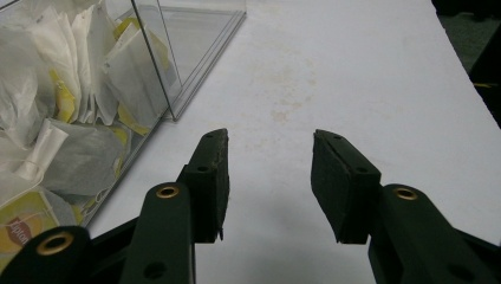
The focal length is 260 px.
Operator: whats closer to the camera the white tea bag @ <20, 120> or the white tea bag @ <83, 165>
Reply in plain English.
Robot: Comparing how far the white tea bag @ <20, 120> and the white tea bag @ <83, 165> are from the camera, the nearer is the white tea bag @ <20, 120>.
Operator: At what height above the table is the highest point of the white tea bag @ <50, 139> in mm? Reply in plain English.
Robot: The top of the white tea bag @ <50, 139> is 55 mm above the table.
